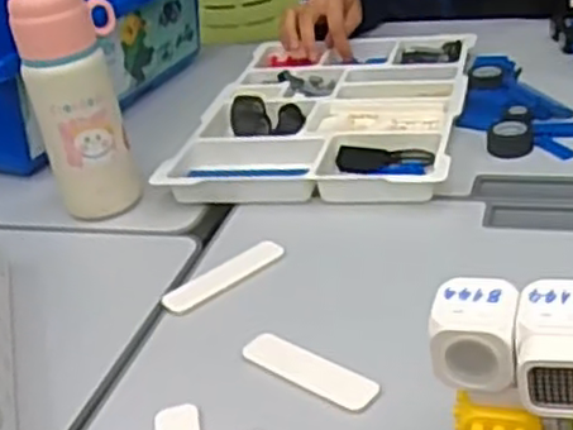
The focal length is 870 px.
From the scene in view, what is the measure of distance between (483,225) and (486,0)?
610mm

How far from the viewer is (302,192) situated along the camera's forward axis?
30.90 inches

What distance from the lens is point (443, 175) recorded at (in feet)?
2.432

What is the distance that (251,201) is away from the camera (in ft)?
2.599

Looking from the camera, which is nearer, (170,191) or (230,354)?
(230,354)

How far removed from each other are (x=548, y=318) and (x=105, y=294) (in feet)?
1.559

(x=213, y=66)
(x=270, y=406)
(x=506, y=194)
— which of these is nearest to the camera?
(x=270, y=406)

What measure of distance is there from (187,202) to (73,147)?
114mm

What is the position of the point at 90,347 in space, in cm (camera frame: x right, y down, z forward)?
(-14.4, 9.8, 65.5)

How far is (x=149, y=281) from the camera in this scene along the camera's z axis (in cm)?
71.8

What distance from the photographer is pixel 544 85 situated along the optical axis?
0.955 m

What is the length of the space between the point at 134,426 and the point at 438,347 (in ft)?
1.026

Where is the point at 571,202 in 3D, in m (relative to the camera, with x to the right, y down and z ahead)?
(0.240, -0.010, 0.725)

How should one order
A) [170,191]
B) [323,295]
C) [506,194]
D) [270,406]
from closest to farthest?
[270,406], [323,295], [506,194], [170,191]

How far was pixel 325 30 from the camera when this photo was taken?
1.029 metres

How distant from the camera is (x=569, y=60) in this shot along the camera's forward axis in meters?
0.991

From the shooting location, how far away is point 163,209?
32.41 inches

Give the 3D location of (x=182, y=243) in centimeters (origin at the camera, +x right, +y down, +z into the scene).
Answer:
(-9.0, 2.5, 76.3)

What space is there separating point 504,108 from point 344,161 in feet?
0.588

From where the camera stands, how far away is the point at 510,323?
300mm

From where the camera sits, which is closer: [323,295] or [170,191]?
[323,295]

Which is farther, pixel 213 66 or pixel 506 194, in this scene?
pixel 213 66

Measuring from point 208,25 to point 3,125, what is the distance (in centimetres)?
72.5
